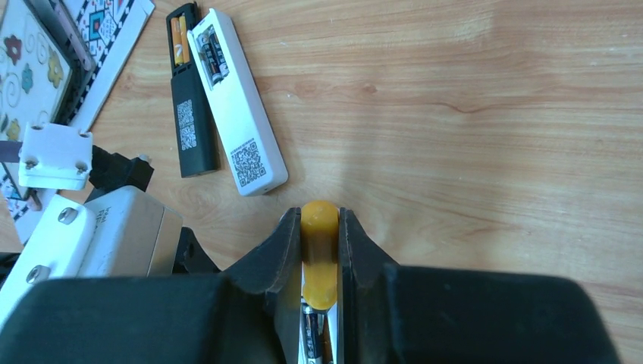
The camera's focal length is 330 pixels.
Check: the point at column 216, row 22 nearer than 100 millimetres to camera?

no

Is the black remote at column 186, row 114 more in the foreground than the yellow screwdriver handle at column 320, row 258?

no

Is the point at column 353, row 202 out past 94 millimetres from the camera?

yes

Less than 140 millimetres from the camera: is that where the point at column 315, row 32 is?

no

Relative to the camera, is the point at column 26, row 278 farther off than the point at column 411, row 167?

no

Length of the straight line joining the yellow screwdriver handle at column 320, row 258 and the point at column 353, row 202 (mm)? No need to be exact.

93

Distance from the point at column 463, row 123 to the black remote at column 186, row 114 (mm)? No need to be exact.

218

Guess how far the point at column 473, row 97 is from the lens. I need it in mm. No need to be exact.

180

